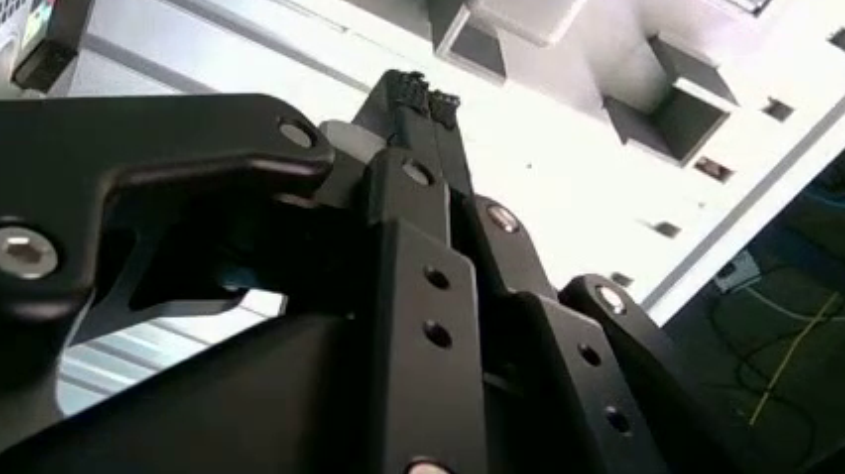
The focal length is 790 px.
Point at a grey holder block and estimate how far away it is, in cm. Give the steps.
Location: (699, 102)
Endpoints: (637, 145), (705, 62)
Span in the image = sqrt((705 - 637)^2 + (145 - 62)^2) = 107 px
Actual span ≈ 4.7 cm
Distance = focal length * actual span / span in the image = 790 * 4.7 / 107 = 34.7 cm
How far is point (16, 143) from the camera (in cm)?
8.6
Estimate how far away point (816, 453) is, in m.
1.738
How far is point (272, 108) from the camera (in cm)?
12.2
